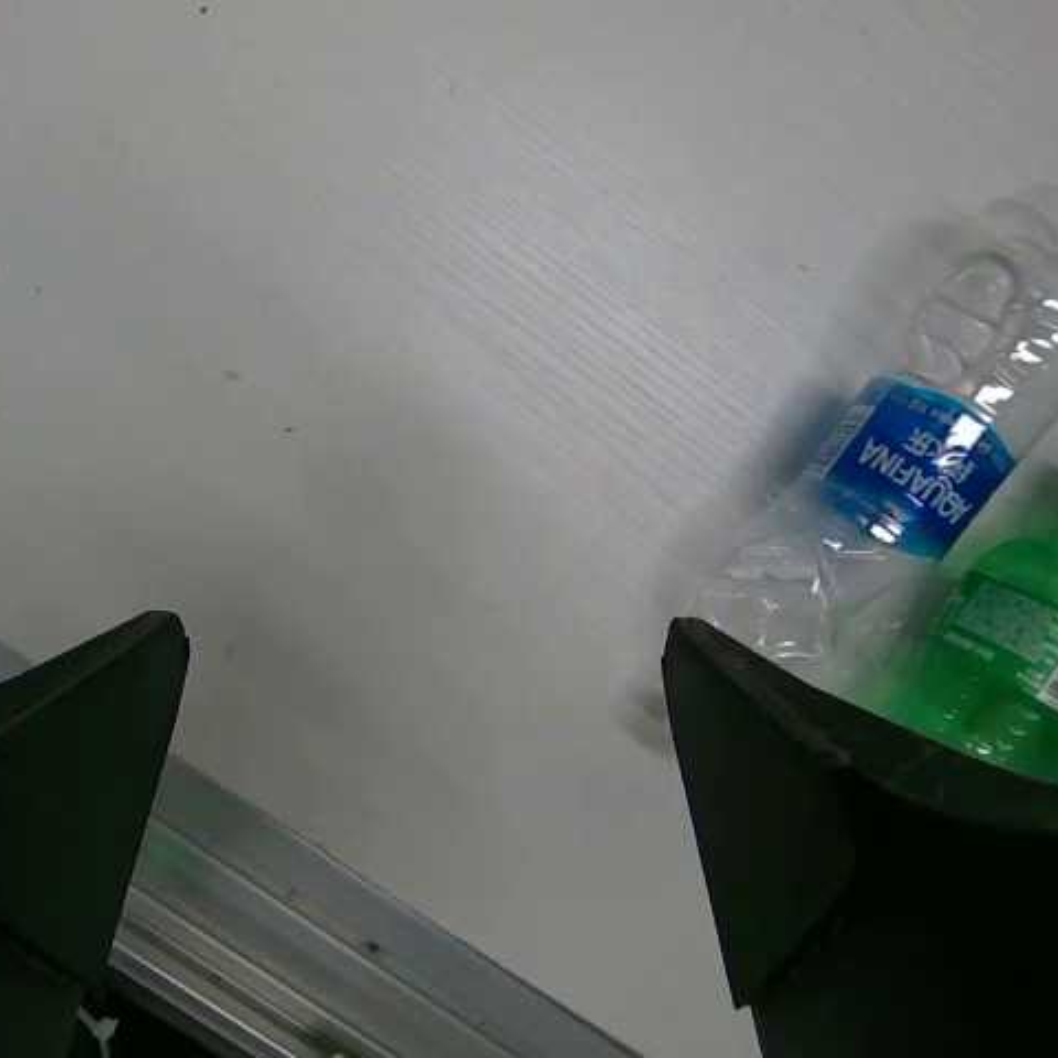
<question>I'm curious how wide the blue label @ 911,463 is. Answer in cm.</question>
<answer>5.3 cm, roughly.</answer>
